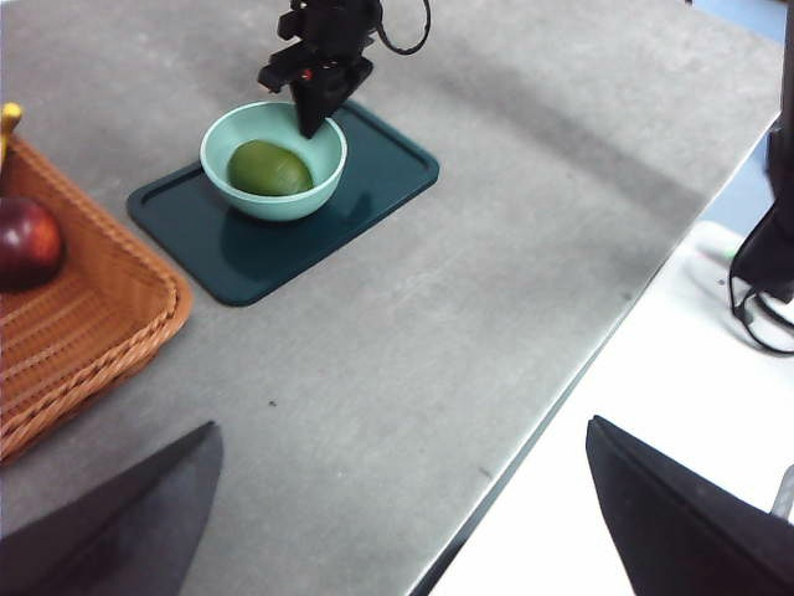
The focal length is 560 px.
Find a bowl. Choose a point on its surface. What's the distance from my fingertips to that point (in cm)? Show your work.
Where the fingertips would meet: at (410, 434), depth ≈ 12.3 cm
Bowl: at (274, 163), depth ≈ 48.5 cm
Ahead = object depth - fingertip depth = 48.5 - 12.3 = 36.2 cm
Right of the fingertips ≈ -11.4 cm
Down from the fingertips ≈ -14.6 cm
Total distance = √(ahead² + right² + down²) = √(36.2² + (-11.4)² + (-14.6)²) = 40.7 cm
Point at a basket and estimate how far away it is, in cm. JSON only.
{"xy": [75, 312], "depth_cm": 42.5}
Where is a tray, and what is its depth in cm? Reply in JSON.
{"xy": [361, 186], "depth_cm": 55.1}
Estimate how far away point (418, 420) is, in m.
0.414
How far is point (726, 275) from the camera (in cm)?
53.7
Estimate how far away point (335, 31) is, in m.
0.454
